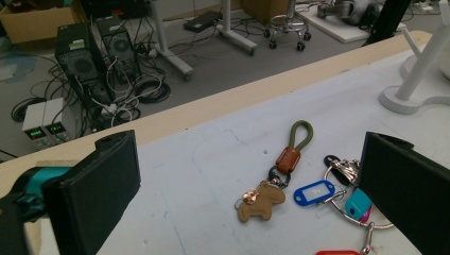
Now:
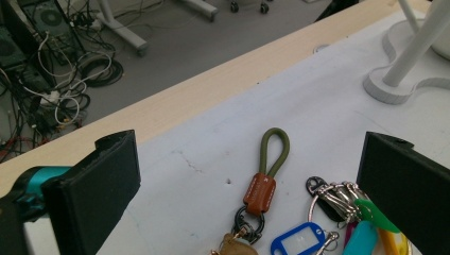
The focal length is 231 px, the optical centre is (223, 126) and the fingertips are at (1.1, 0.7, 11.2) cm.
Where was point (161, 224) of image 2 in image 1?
[216, 172]
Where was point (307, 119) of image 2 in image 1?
[328, 118]
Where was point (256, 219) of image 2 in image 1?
[284, 176]
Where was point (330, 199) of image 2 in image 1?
[342, 169]
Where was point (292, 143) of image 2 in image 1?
[315, 132]
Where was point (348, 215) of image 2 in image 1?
[355, 180]
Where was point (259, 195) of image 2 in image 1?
[287, 159]
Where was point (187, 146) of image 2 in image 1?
[235, 127]
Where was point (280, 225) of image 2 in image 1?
[302, 182]
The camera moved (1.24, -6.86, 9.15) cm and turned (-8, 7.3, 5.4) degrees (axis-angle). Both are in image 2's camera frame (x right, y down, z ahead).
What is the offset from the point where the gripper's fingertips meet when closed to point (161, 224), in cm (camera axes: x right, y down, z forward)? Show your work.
Match in image 1: (216, 172)
Lens distortion: small
Without the rotation = (216, 172) rotated by (8, -7.3, -5.4) degrees = (190, 141)
Disparity in y = 141 - 224 = -83 px
Pixels from centre = 141 - 126 = 15 px
Depth = (focal length × move down - pixels from centre × move ahead) / disparity = (231 × (-6.86) - 15 × 9.15) / (-83) = (-1584.66 - 137.25) / (-83) = -1721.91 / (-83) = 20.7 cm
Right of the camera = (x - centre x) × depth / focal length = (161 - 223) × 20.7 / 231 = -5.6 cm
Down from the camera = (y - centre y) × depth / focal length = (224 - 126) × 20.7 / 231 = 8.8 cm
Offset = (right, down, depth) - fingertips = (-5.6, 8.8, 20.7) - (1.1, 0.7, 11.2) = (-6.7, 8.1, 9.5) cm
Is that point where the fingertips would close? no
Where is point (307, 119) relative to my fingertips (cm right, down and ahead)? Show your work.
Match in image 1: (328, 118)
Lens distortion: small
Without the rotation = (328, 118) rotated by (8, -7.3, -5.4) degrees = (293, 78)
Disparity in y = 78 - 119 = -41 px
Pixels from centre = 78 - 126 = -48 px
Depth = (focal length × move down - pixels from centre × move ahead) / disparity = (231 × (-6.86) - (-48) × 9.15) / (-41) = (-1584.66 - (-439.2)) / (-41) = -1145.46 / (-41) = 27.9 cm
Right of the camera = (x - centre x) × depth / focal length = (307 - 223) × 27.9 / 231 = 10.1 cm
Down from the camera = (y - centre y) × depth / focal length = (119 - 126) × 27.9 / 231 = -0.8 cm
Offset = (right, down, depth) - fingertips = (10.1, -0.8, 27.9) - (1.1, 0.7, 11.2) = (9.0, -1.5, 16.7) cm
Is that point where the fingertips would close? no
